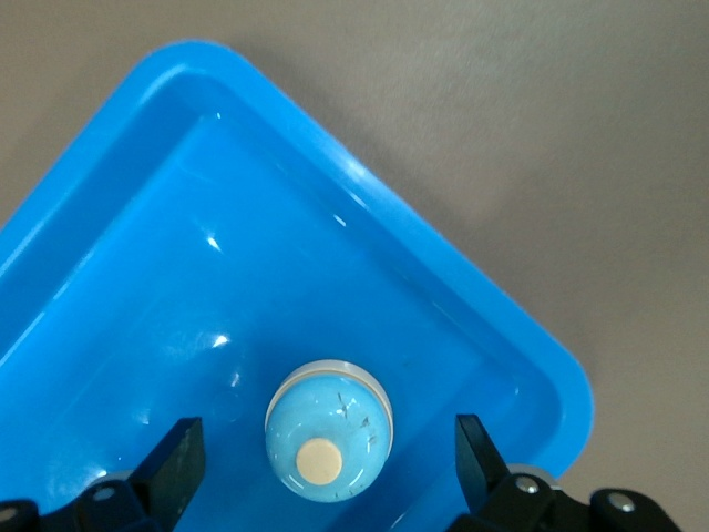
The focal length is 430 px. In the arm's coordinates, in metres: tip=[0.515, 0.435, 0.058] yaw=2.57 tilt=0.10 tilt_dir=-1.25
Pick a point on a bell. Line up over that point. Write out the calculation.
Bell: at (328, 432)
Going straight down, the gripper lands at: (338, 393)
Error right in the picture ≈ -0.004 m
Error up in the picture ≈ -0.014 m
Picture right, in the arm's axes = (cos(yaw), sin(yaw)) = (cos(2.57), sin(2.57)) = (-0.841, 0.541)
Picture up, in the arm's axes = (-sin(yaw), cos(yaw)) = (-0.541, -0.841)
Move = error right × picture right + error up × picture up = -0.004 × (-0.841, 0.541) + (-0.014) × (-0.541, -0.841) = (0.011, 0.010) m
New position = tip + move = (0.515, 0.435) + (0.011, 0.010) = (0.526, 0.445) m
Distance to move = √(0.011² + 0.010²) = 0.015 m
Lined up before the move (within 0.02 m)? 0.015 < 0.02, so yes
